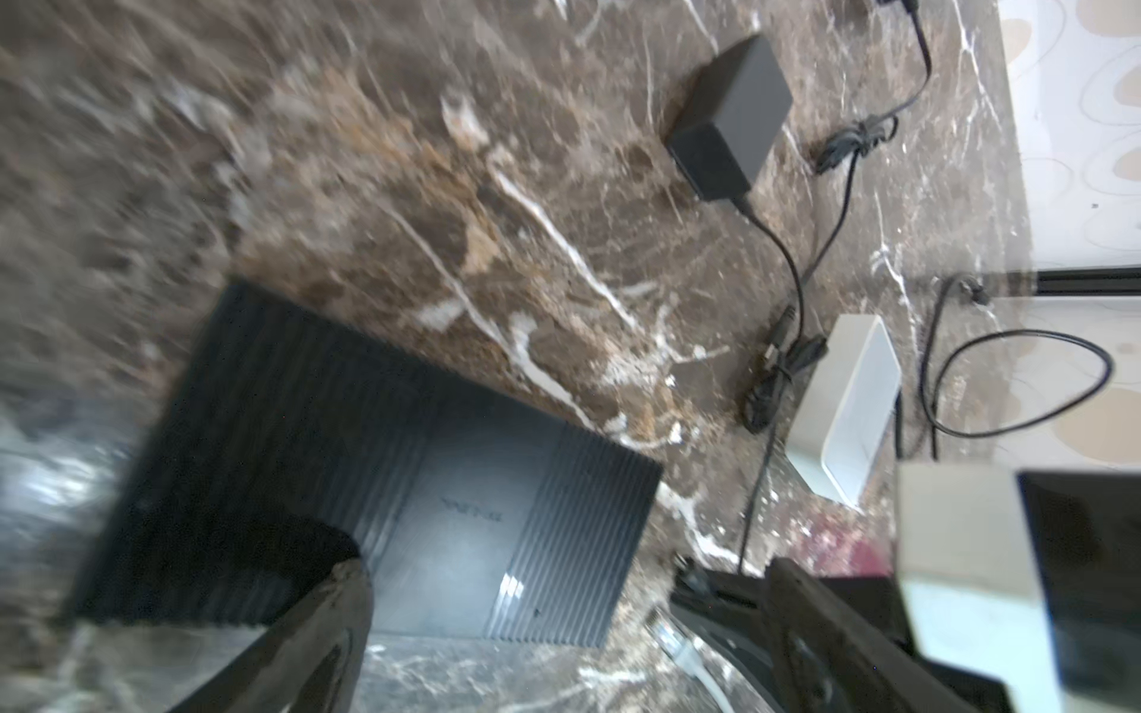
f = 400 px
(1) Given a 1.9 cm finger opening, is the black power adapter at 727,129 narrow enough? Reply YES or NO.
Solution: NO.
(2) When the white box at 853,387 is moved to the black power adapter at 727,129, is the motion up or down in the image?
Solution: up
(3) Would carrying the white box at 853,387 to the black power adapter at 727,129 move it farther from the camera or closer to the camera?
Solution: closer
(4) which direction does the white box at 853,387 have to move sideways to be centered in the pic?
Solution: left
